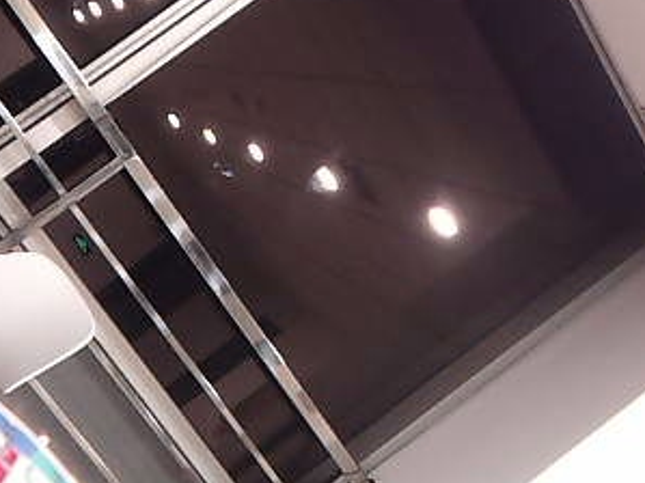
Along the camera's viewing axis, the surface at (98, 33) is 110.2 in out.
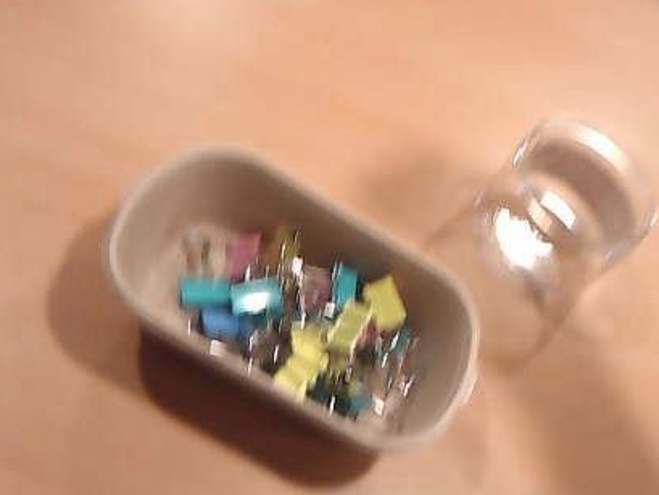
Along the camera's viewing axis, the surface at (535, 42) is 24.3 in out.
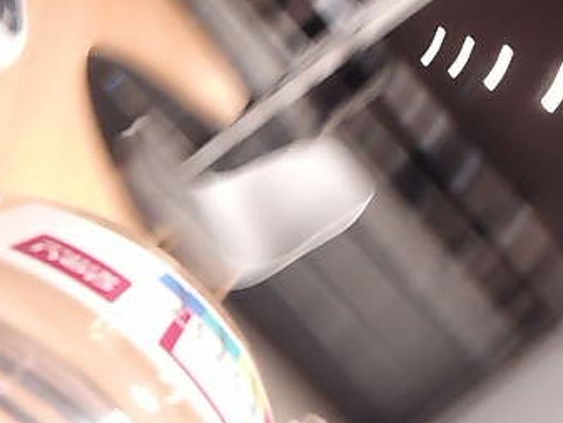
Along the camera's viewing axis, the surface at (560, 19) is 111.9 in out.
